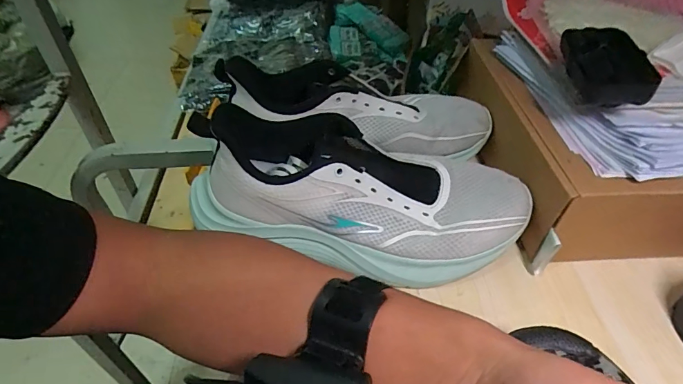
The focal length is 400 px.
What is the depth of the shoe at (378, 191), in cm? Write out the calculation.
Opposite edges: (187, 126), (527, 223)
Real size across the line of sight ~ 28.2 cm
Size in the image = sqrt((527 - 187)**2 + (223 - 126)**2) = 354 px
Depth = focal length * real size / size in the image = 400 * 28.2 / 354 = 31.9 cm
